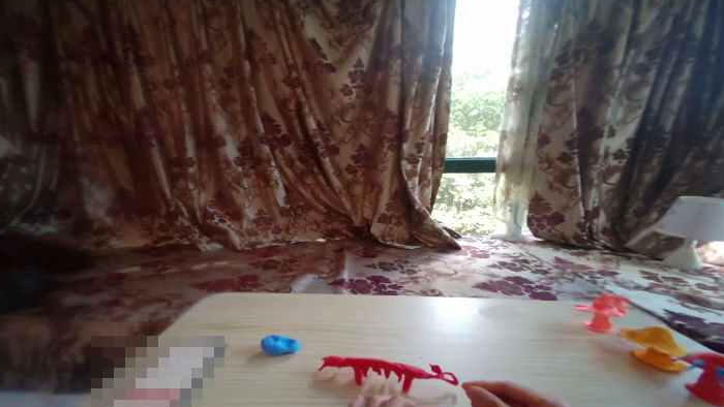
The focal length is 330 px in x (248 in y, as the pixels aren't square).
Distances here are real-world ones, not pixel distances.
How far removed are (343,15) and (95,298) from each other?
1.74m

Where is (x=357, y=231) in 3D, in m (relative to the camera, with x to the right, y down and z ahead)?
(-0.030, 0.196, 1.659)

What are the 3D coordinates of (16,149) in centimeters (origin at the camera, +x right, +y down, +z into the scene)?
(-131.7, -27.0, 115.1)

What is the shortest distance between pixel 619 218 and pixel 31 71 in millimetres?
2645

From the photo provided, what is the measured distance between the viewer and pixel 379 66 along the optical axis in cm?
153.2

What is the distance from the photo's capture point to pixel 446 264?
4.235ft

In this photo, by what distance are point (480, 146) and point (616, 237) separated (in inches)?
273.20

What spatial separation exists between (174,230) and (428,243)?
1240mm

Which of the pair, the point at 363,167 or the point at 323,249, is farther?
the point at 363,167

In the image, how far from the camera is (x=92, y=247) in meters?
1.38

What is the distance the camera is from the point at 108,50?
4.461 feet

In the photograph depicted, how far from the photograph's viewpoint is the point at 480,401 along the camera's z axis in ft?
0.98

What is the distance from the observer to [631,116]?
1584 mm

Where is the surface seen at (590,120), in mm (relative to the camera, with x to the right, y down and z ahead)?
(942, -450, 1513)

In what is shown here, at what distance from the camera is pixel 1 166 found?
43.60 inches

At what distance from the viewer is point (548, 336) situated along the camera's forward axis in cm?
51.5

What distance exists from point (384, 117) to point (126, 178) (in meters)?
1.25

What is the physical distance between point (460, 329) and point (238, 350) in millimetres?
344

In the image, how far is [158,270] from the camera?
1.13m
